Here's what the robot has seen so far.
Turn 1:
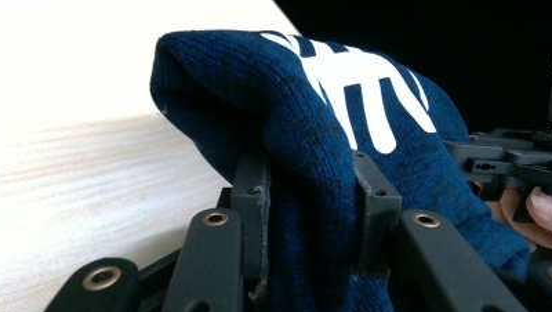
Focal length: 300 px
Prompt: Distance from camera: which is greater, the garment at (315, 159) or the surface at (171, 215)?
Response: The surface at (171, 215)

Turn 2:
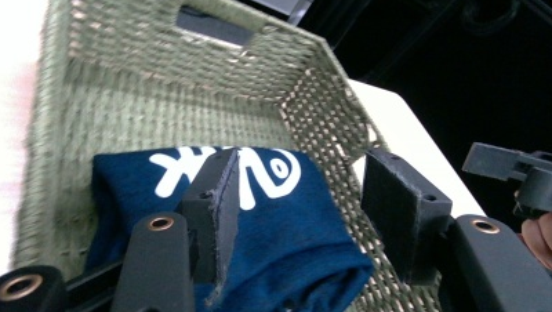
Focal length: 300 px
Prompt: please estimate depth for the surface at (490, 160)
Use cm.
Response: ~24 centimeters

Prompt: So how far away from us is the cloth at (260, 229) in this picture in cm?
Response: ~23 centimeters

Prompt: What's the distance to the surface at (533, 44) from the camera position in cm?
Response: ~122 centimeters

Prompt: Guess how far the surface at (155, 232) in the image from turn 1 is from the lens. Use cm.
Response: ~17 centimeters

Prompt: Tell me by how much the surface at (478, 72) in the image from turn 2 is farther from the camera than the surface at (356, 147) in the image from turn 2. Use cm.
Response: ~107 centimeters

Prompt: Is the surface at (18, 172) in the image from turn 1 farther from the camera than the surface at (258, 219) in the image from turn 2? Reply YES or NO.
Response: NO

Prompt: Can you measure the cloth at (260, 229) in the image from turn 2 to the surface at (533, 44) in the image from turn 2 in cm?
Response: ~155 centimeters

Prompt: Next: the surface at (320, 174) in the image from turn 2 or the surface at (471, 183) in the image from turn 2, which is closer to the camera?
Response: The surface at (320, 174) in the image from turn 2

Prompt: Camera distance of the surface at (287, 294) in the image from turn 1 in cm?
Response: ~8 centimeters

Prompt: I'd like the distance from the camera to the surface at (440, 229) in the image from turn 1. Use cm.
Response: ~7 centimeters

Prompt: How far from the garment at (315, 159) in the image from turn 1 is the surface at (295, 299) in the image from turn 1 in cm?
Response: ~4 centimeters

